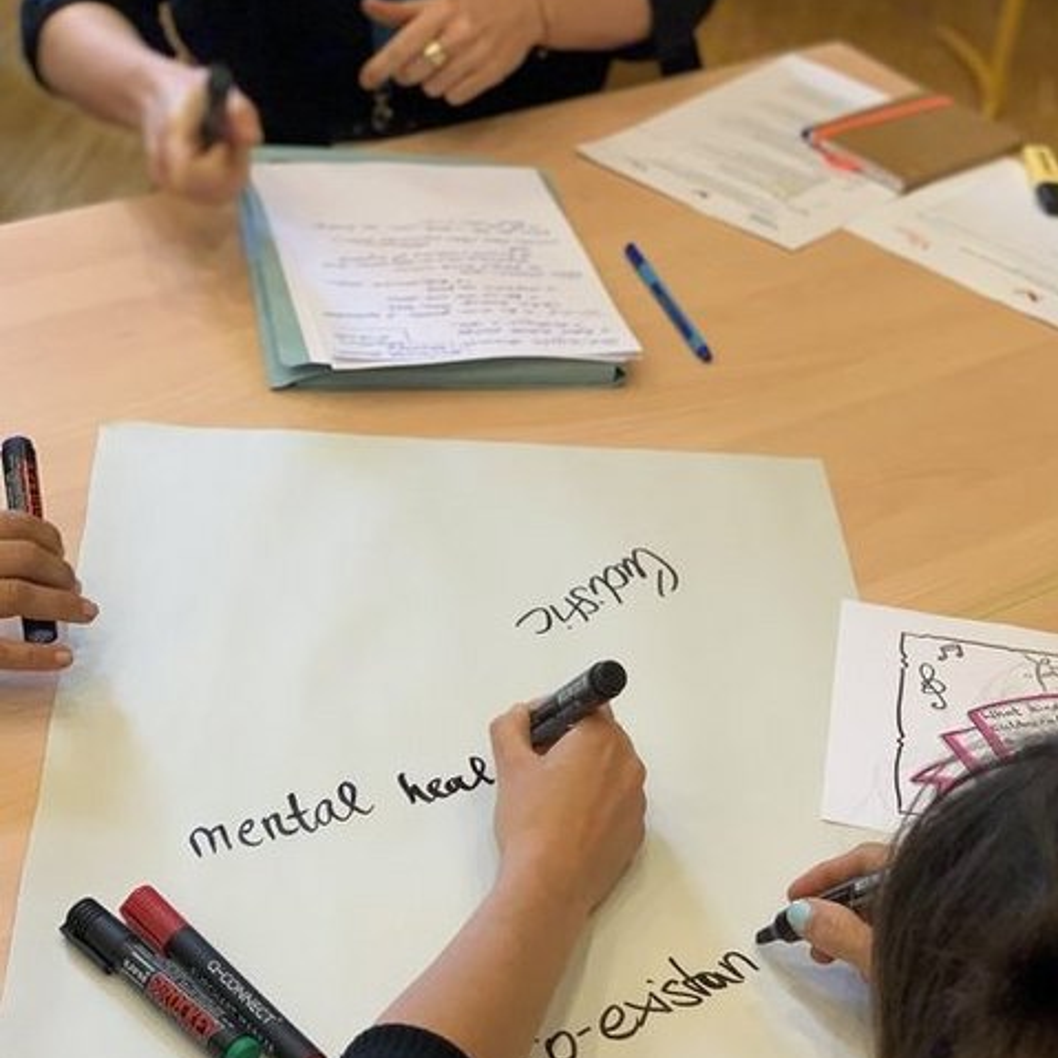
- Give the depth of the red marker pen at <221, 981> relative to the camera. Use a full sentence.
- The range from the camera to the red marker pen at <221, 981> is 129 cm.
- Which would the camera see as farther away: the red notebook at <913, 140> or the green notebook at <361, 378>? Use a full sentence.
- Between the red notebook at <913, 140> and the green notebook at <361, 378>, the object deeper in the scene is the red notebook.
